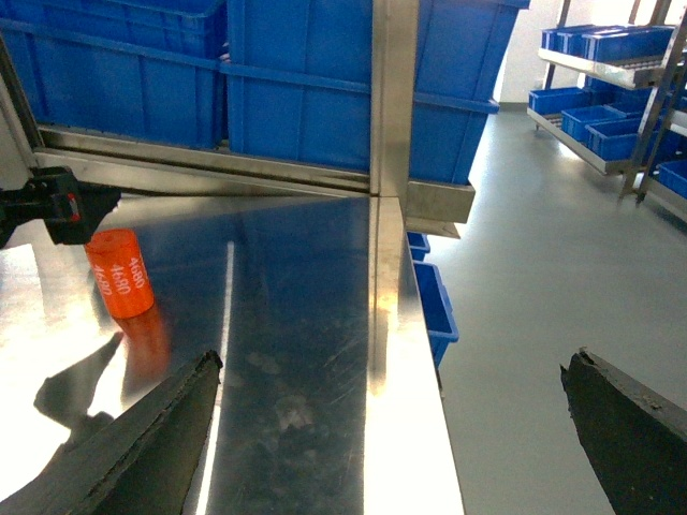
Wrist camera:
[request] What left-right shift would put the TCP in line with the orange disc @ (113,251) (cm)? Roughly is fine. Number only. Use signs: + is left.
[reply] 24
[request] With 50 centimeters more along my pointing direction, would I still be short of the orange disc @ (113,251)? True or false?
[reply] false
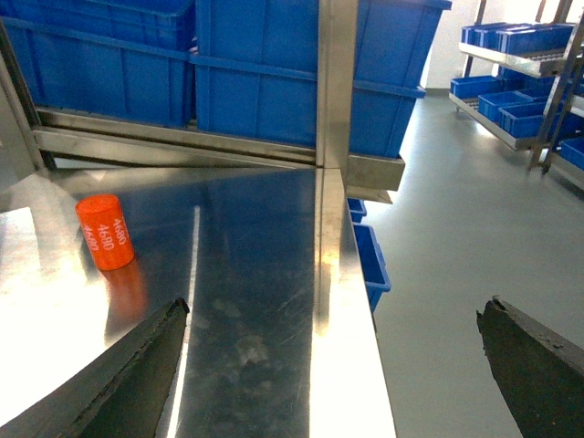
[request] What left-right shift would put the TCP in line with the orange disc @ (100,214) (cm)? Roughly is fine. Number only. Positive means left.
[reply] 24
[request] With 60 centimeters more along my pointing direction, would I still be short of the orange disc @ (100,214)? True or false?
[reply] false
